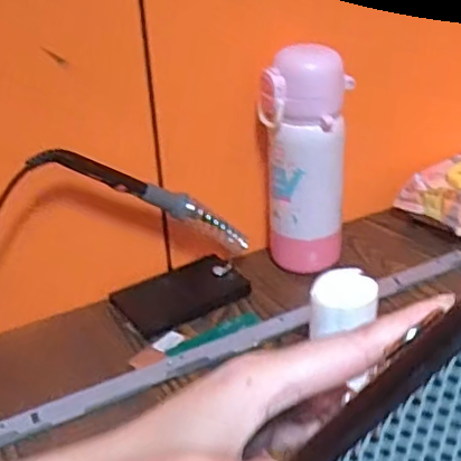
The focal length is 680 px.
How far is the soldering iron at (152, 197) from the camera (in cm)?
56.8
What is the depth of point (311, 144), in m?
0.601
